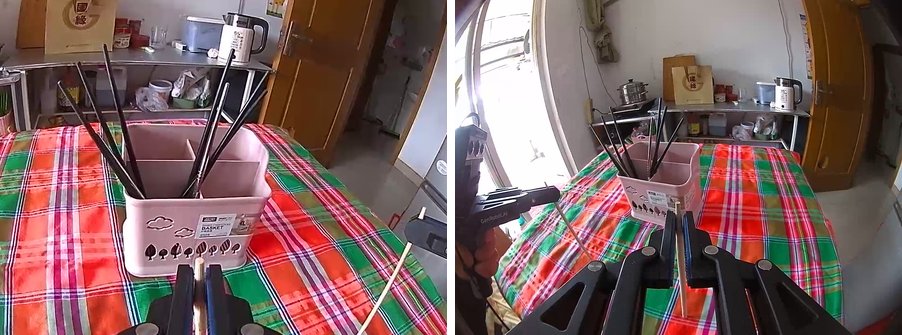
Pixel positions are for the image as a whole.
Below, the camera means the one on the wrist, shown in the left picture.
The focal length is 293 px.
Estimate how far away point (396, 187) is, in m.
2.208
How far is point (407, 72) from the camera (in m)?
2.937
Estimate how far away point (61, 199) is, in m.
0.389
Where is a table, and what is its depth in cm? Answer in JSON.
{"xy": [14, 269], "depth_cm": 28.0}
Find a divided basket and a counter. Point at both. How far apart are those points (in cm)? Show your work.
Divided basket: pixel (198, 231), depth ≈ 29.9 cm
Counter: pixel (134, 57), depth ≈ 111.9 cm
Gap across the image ≈ 69.2 cm
Depth gap = 111.9 − 29.9 = 82.0 cm
Distance = √(gap across the image² + depth gap²) = √(69.2² + 82.0²) = 107.3 cm
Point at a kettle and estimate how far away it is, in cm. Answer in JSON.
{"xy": [243, 37], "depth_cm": 113.7}
